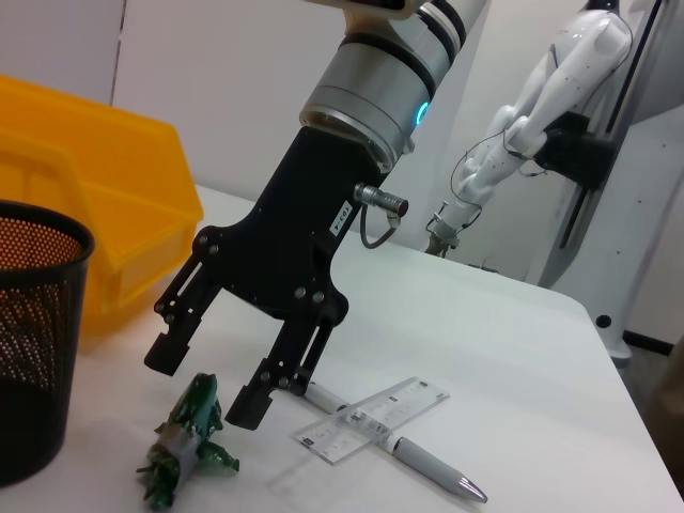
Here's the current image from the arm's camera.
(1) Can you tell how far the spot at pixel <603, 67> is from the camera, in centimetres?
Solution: The spot at pixel <603, 67> has a depth from the camera of 178.6 centimetres.
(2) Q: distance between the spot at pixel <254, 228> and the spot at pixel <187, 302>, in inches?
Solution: The Euclidean distance from the spot at pixel <254, 228> to the spot at pixel <187, 302> measures 2.0 inches.
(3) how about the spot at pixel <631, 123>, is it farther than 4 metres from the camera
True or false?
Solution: false
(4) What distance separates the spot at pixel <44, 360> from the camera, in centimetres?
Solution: Looking through the camera, the spot at pixel <44, 360> is about 27.8 centimetres away.
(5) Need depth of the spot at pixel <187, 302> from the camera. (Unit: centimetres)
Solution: The z-distance from the camera to the spot at pixel <187, 302> is 31.7 centimetres.
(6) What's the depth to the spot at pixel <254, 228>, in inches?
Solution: The spot at pixel <254, 228> lies at roughly 12.1 inches from the camera.
